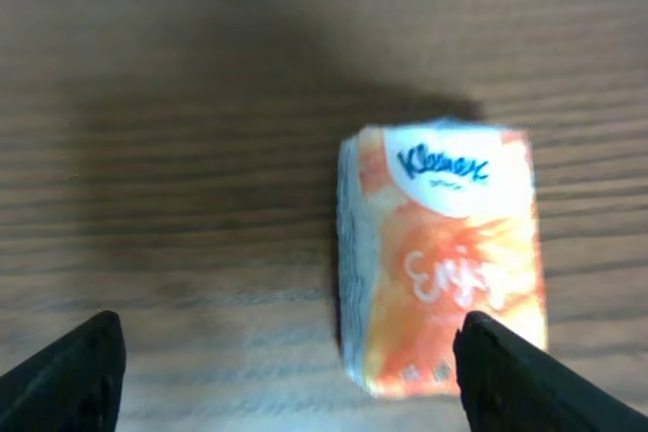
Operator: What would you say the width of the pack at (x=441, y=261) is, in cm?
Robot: It's about 5.7cm across.
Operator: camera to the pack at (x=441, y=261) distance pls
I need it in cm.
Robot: About 12.4cm from the camera.
